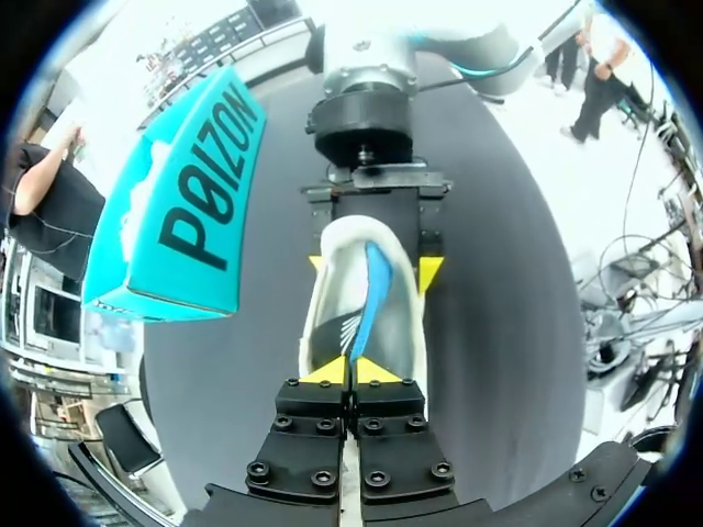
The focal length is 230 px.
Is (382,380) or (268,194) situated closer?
(382,380)

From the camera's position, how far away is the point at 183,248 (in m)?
0.192

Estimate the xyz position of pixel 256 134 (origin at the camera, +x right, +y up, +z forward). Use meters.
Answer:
(-0.174, 0.244, 0.344)

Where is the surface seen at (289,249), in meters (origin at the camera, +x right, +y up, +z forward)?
(-0.076, 0.023, 0.274)

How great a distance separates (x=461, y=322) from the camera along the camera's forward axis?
0.679 ft

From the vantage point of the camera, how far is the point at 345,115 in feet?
0.389

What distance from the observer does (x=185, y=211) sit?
0.195m

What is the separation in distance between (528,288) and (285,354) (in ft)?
0.914

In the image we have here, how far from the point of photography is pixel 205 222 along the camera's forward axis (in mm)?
228

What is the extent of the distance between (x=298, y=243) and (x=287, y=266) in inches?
1.21

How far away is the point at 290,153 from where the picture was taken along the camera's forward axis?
32.7cm

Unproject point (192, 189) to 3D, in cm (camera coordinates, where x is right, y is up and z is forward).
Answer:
(-18.0, 9.0, 20.6)

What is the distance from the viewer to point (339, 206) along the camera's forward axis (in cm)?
27.5

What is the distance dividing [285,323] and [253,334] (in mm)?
47

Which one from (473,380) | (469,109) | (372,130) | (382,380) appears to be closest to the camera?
(382,380)

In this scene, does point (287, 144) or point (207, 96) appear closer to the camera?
point (207, 96)

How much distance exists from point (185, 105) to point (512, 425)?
1.761ft

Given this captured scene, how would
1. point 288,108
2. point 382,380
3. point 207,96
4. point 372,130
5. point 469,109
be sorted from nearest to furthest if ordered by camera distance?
point 382,380 → point 372,130 → point 207,96 → point 469,109 → point 288,108

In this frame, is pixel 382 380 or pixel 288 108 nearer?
pixel 382 380

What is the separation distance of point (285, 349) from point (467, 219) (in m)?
0.252

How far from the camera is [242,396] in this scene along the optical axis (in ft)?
0.769

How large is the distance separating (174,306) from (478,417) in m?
0.332

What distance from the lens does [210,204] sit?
235mm
